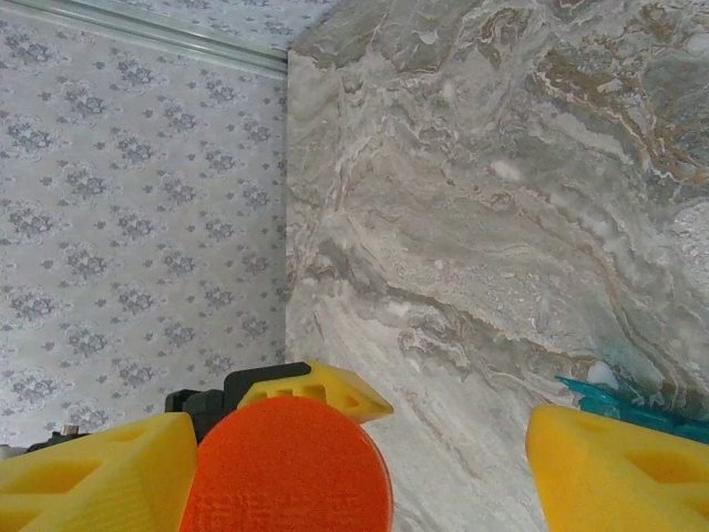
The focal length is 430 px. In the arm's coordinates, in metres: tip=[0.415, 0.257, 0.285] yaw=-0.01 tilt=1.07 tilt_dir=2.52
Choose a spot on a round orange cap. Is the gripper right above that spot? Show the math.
Round orange cap: at (286, 471)
Spot straight below the gripper: right of the picture
Offset right in the picture ≈ -0.017 m
Offset up in the picture ≈ -0.011 m
Picture right, in the arm's axes = (cos(yaw), sin(yaw)) = (cos(-0.01), sin(-0.01)) = (1.000, -0.010)
Picture up, in the arm's axes = (-sin(yaw), cos(yaw)) = (0.010, 1.000)
Move = offset right × picture right + offset up × picture up = -0.017 × (1.000, -0.010) + (-0.011) × (0.010, 1.000) = (-0.017, -0.011) m
Target = tip + move = (0.415, 0.257) + (-0.017, -0.011) = (0.398, 0.246) m
Length of the move = √((-0.017)² + (-0.011)²) = 0.02025 m
Lined up (within 0.02 m)? 0.02025 ≥ 0.02, so no
